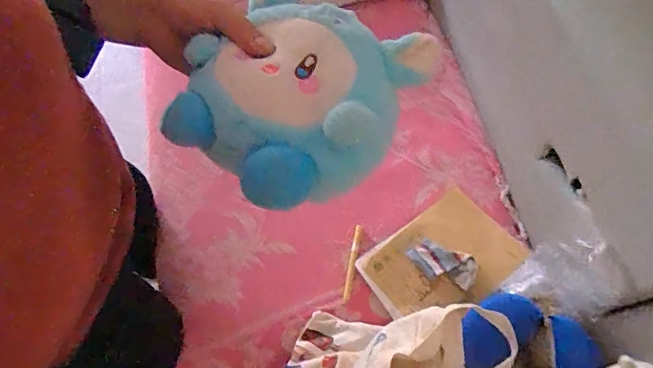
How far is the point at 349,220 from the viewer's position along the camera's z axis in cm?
88.4

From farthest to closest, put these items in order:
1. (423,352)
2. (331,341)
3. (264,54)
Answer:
(331,341) > (423,352) > (264,54)

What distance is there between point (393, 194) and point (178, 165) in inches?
17.35

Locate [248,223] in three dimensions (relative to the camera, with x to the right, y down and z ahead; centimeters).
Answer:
(-14.9, 7.5, 89.9)

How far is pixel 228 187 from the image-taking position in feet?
3.106

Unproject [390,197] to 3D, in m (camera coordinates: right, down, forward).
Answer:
(0.123, 0.026, 0.898)

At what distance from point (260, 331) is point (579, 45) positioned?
871 mm

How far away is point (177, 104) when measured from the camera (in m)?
0.371

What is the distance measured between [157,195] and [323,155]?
667 mm

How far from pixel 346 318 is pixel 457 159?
38.1 cm

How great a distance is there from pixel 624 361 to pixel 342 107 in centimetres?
56.0

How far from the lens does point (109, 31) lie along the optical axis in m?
0.411

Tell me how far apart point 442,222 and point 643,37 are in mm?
483

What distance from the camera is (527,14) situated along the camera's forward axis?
1099 mm

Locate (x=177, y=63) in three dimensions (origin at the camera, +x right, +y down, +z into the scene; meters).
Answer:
(-0.137, -0.110, 0.431)

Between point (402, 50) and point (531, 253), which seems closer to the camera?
point (402, 50)

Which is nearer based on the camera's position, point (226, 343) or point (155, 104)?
point (226, 343)

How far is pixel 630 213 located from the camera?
0.808 m

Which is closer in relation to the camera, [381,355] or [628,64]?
[381,355]

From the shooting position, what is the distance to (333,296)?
829 millimetres

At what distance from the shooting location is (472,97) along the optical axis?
101.4cm

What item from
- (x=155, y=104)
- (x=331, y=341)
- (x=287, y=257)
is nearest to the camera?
(x=331, y=341)

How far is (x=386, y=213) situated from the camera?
88.1cm
